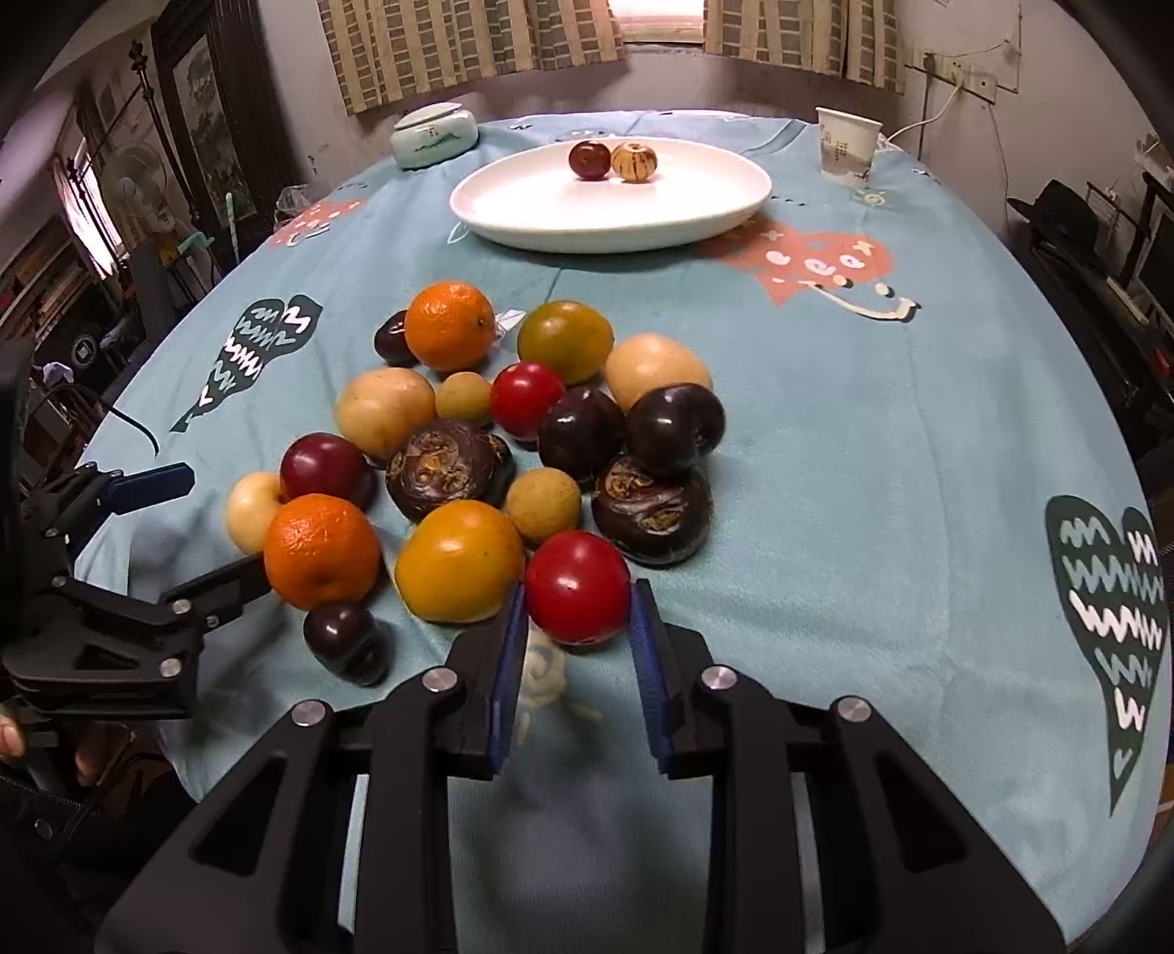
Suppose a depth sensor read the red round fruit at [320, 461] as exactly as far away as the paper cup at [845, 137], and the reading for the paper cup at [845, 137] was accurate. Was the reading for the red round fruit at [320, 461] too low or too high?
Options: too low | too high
too high
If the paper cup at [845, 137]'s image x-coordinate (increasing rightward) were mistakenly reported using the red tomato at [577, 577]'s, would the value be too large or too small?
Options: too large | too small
too small
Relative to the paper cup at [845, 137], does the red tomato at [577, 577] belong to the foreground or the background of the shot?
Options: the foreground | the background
the foreground
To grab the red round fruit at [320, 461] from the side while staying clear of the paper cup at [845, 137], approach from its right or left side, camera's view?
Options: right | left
left
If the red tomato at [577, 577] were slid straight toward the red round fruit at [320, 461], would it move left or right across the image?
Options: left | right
left
